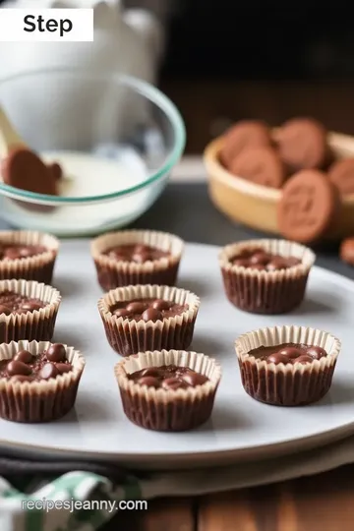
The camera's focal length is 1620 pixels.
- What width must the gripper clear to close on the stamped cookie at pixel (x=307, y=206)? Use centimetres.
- approximately 4.6 cm
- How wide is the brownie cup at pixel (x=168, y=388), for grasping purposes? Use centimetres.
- approximately 4.8 cm
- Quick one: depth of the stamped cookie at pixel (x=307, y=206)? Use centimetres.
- approximately 102.5 cm
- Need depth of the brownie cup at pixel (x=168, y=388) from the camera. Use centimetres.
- approximately 80.5 cm
